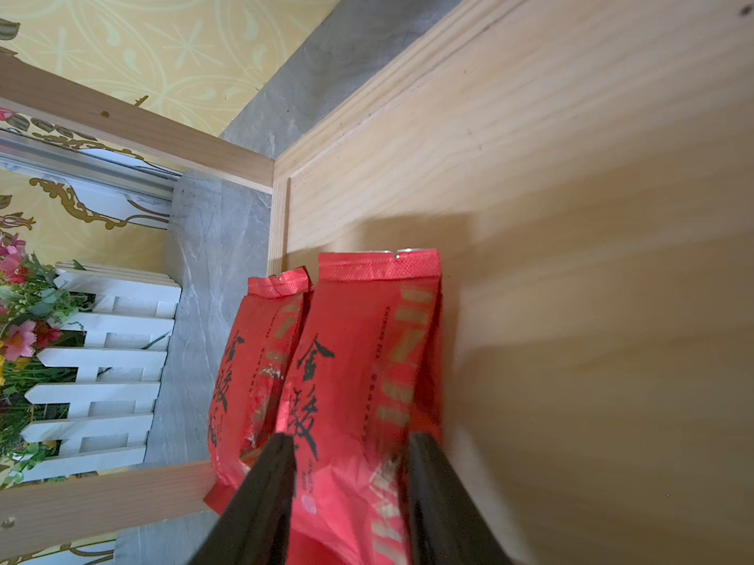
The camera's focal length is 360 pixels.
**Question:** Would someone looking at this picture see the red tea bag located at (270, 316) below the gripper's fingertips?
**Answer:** No

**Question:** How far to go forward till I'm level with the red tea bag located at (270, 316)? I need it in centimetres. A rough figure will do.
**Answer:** Approximately 7 centimeters

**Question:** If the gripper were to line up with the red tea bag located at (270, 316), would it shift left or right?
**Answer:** Left

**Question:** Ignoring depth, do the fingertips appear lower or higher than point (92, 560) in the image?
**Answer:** Higher

